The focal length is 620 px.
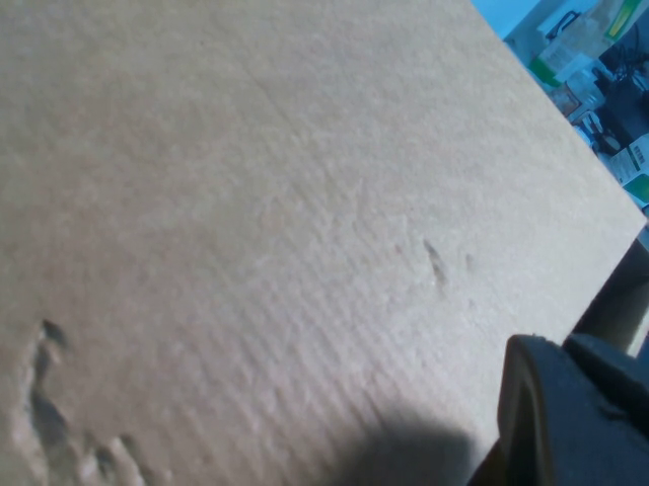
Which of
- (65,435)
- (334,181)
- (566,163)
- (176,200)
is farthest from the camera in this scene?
(566,163)

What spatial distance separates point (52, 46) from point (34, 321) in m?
0.05

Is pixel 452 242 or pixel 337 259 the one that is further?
pixel 452 242

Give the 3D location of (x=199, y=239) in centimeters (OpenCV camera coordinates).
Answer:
(-1.8, -0.1, 9.4)

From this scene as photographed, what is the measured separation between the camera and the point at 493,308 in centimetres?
13.1

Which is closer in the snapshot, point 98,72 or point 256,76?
point 98,72

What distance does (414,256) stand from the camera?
0.12 meters

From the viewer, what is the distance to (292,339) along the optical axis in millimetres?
94

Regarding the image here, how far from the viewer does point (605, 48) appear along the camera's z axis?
1112 millimetres

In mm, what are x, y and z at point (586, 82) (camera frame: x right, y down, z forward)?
(514, -322, 1202)

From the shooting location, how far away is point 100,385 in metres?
0.07

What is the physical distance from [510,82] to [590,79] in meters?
1.17

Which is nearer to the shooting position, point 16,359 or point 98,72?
point 16,359

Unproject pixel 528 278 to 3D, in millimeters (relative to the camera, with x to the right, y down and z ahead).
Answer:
(49, 7, 146)

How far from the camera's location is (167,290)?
86mm

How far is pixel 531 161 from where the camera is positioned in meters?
0.18

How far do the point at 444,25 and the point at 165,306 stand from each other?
15.3cm

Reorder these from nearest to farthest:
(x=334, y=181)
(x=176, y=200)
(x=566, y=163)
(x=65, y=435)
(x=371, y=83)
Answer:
(x=65, y=435), (x=176, y=200), (x=334, y=181), (x=371, y=83), (x=566, y=163)

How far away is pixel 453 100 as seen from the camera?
174mm

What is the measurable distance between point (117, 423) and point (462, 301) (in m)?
0.07

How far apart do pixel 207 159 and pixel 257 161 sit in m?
0.01

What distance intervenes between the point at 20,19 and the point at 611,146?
3.952 ft

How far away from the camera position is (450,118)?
0.545 ft
